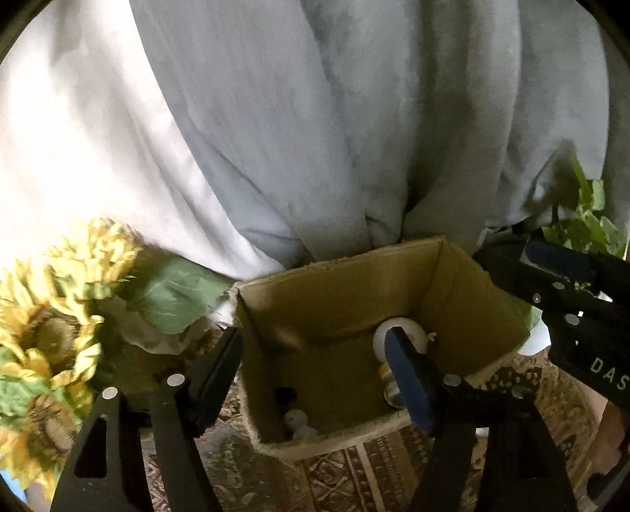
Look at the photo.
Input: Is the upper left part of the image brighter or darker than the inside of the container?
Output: The upper left part of the image is brighter.
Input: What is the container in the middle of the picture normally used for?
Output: Storing or carrying items.
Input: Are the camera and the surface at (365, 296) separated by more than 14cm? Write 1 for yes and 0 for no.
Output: 1
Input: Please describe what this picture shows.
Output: The picture shows an open cardboard box holding a few small items on a patterned rug, with sunflowers to the left, grey and white fabric behind, and black gripper fingers in the foreground.
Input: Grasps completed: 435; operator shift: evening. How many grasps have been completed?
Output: A total of 435 grasps have been completed.
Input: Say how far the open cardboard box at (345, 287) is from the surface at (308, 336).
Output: About 8.4cm apart.
